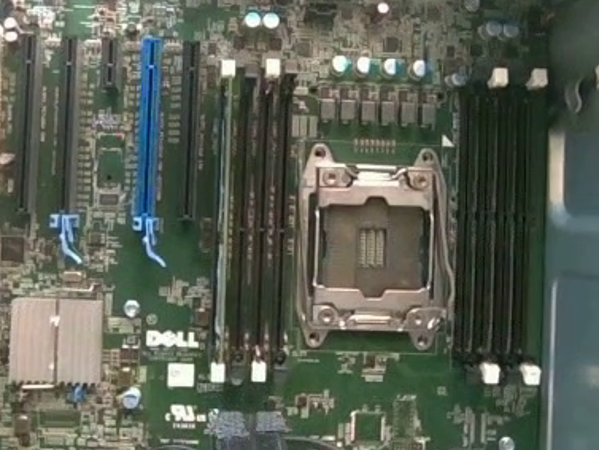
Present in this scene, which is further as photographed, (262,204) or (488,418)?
(488,418)

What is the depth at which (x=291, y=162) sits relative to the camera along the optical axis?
32.6cm

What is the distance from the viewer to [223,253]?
31.4 cm

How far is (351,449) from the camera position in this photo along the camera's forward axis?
1.093 feet

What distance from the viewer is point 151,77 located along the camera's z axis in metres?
0.309

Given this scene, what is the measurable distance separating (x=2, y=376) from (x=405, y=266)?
21.5 cm

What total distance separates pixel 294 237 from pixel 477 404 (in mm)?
130

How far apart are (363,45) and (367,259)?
11.2 cm

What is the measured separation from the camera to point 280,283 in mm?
323

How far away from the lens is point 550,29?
343 millimetres

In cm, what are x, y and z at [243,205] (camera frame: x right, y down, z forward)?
(-2.9, -1.0, 32.1)

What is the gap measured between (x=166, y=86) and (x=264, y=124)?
5.5cm

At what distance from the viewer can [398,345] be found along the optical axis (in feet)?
1.104

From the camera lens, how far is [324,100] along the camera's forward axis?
32.4cm

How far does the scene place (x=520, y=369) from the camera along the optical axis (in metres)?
0.332

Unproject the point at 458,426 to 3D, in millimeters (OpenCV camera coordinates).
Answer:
(81, 105, 342)

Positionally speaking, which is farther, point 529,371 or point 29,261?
point 529,371

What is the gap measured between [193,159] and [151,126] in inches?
1.06

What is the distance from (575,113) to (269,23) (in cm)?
16.0

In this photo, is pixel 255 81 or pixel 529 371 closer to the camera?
pixel 255 81

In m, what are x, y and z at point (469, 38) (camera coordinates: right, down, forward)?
(0.089, -0.099, 0.341)
